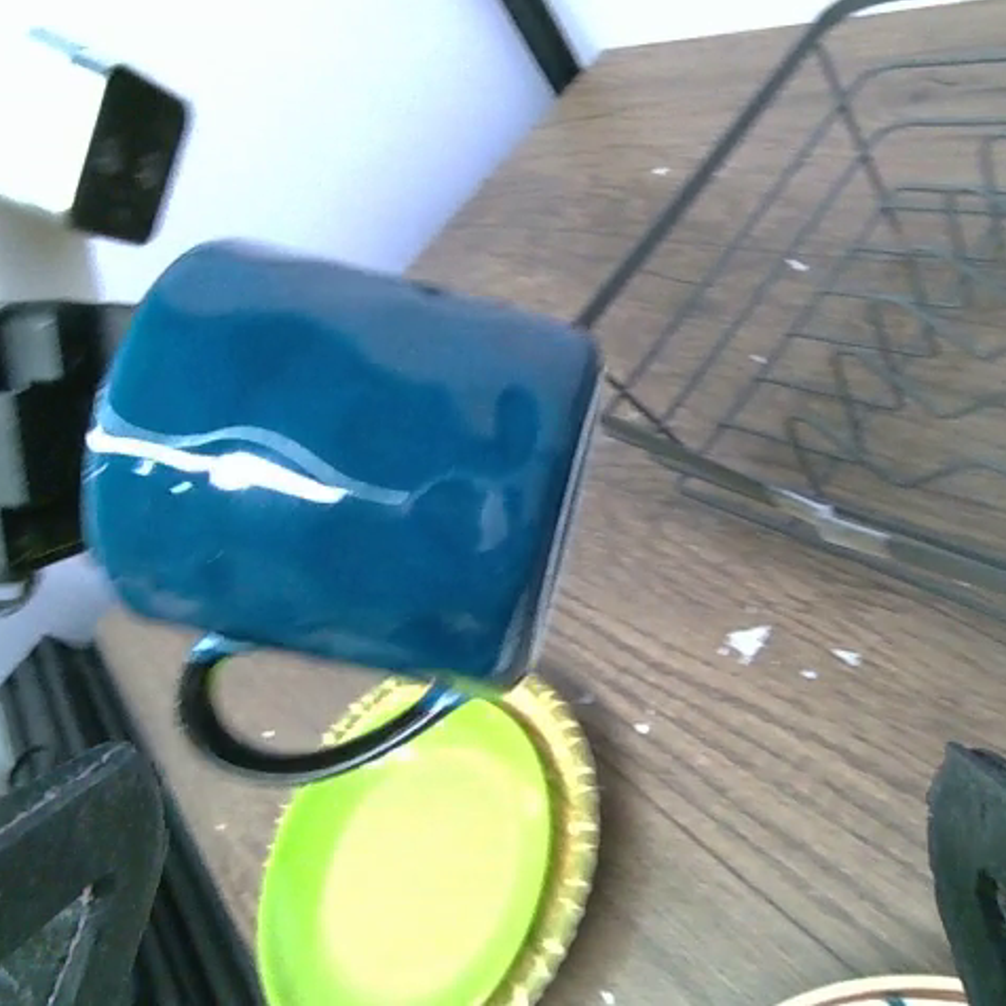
For my lab report, what is the width of the dark blue mug seen at (337, 455) (centimeters)? No need to be exact. Answer: 9
The green plate seen at (406, 867) and the dark blue mug seen at (337, 455): which one is nearer to the camera? Answer: dark blue mug
So how far is the green plate seen at (406, 867) from the dark blue mug seen at (337, 455) (centimeters)? No need to be exact. Answer: 28
